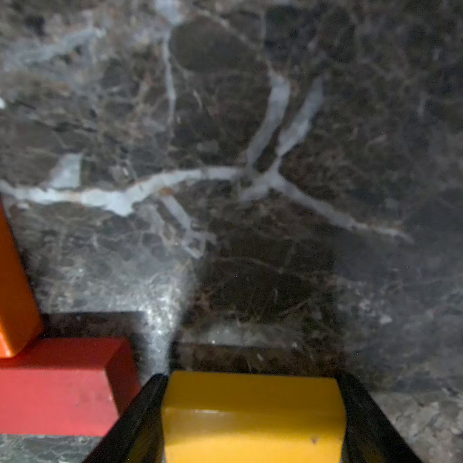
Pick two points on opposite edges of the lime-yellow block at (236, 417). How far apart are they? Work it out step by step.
Real size: about 5.9 cm
Edges: (162, 417), (345, 417)
Apparent size = 345 - 162 = 183 px
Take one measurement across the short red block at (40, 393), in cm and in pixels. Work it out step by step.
Real size: about 3.2 cm
Edges: (40, 340), (40, 434)
Apparent size = 434 - 340 = 94 px
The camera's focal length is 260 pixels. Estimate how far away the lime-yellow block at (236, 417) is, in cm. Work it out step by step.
Depth = focal length * real size / apparent size = 260 * 5.9 / 183 = 8.4 cm
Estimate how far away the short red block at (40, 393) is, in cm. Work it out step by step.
Depth = focal length * real size / apparent size = 260 * 3.2 / 94 = 8.9 cm
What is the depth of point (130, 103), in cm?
7.1
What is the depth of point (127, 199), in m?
0.08
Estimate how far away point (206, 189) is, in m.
0.08
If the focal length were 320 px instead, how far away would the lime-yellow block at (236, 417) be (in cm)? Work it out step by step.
Depth = focal length * real size / apparent size = 320 * 5.9 / 183 = 10.3 cm
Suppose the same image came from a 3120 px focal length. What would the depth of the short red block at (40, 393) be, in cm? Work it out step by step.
Depth = focal length * real size / apparent size = 3120 * 3.2 / 94 = 106.2 cm
